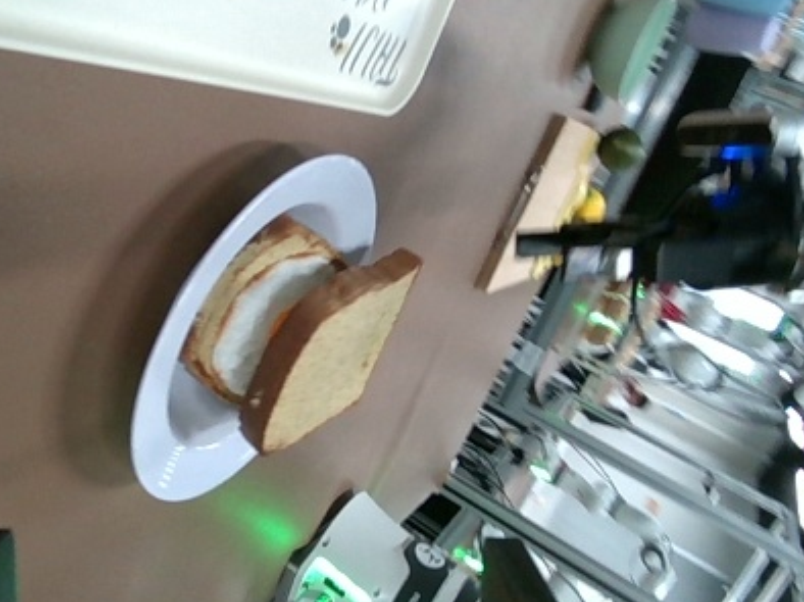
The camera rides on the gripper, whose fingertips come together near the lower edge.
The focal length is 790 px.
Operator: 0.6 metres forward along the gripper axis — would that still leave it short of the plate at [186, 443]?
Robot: no
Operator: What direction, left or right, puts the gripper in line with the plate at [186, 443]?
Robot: left
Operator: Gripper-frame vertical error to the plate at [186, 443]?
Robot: down by 0.054 metres
